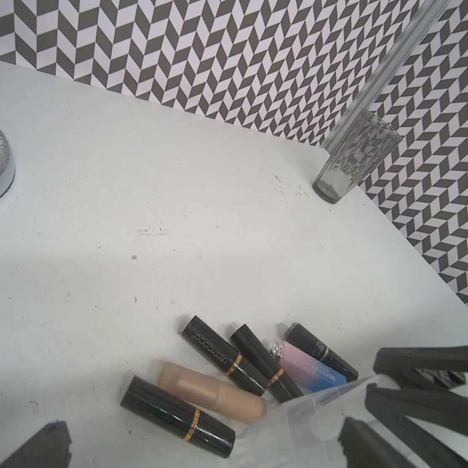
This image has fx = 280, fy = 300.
Left/right offset of the lipsticks seen at 210,390 with respect to the end effector? Just about 1.3 centimetres to the right.
Let me know the depth of the lipsticks seen at 210,390. It's about 21.7 centimetres away.
